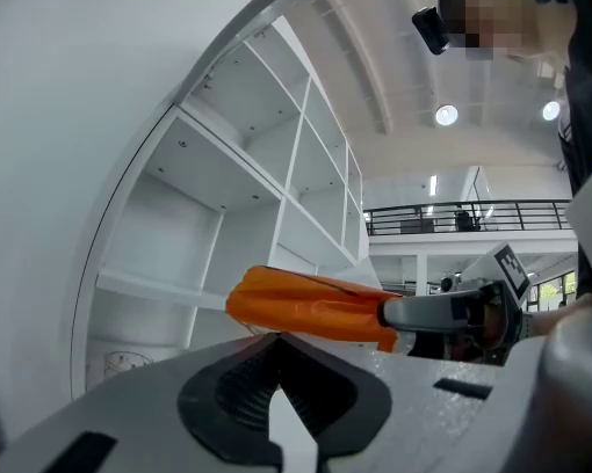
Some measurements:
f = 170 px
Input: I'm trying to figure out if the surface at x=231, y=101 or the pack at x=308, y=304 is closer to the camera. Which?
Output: The pack at x=308, y=304.
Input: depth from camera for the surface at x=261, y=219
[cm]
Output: 39.8 centimeters.
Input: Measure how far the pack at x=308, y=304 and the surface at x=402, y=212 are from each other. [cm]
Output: 493.7 centimeters.
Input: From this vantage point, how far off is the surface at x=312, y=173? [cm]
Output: 76.9 centimeters.
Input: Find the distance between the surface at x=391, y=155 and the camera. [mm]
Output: 3832 millimeters.
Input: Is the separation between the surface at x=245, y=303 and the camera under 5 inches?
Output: No.
